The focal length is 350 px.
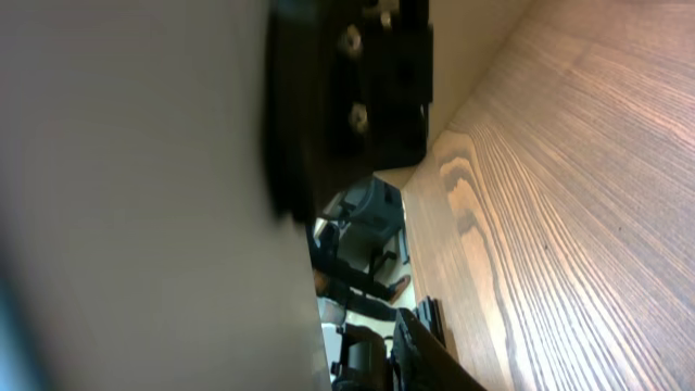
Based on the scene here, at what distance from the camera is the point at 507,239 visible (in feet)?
1.54

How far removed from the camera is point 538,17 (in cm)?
62.5

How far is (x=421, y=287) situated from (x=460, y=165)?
241mm

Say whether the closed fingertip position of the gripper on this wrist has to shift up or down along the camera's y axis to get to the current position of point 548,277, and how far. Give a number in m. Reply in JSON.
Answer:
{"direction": "down", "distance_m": 0.056}

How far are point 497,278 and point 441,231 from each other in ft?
0.63

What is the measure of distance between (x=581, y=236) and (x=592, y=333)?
9.9 centimetres

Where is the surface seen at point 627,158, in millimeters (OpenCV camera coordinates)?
(286, -37, 352)

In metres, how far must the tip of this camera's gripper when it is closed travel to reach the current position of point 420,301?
0.56

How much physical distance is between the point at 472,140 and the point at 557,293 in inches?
14.46

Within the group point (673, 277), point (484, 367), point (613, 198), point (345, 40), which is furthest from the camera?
point (484, 367)

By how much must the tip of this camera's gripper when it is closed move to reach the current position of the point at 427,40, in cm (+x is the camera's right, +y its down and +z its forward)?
(2.7, -8.5, 1.9)

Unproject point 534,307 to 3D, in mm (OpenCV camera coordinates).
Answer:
(209, 125, 384)

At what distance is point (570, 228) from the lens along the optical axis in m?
0.38

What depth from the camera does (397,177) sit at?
0.92 meters

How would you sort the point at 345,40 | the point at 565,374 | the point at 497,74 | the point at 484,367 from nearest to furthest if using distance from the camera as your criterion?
the point at 345,40 → the point at 565,374 → the point at 484,367 → the point at 497,74

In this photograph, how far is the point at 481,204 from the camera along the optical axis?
21.92 inches

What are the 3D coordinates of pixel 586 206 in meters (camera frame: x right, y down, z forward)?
(0.260, 0.013, 0.373)

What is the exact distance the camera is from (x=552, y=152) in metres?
0.46

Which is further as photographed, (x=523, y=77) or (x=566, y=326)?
(x=523, y=77)

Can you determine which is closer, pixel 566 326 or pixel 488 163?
pixel 566 326

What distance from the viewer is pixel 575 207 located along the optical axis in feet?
1.27

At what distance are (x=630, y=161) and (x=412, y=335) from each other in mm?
387

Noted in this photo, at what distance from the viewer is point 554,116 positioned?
479 millimetres

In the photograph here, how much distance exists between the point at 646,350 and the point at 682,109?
21.9 cm

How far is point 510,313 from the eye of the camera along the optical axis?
41.2 cm

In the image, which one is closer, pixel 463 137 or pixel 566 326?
pixel 566 326
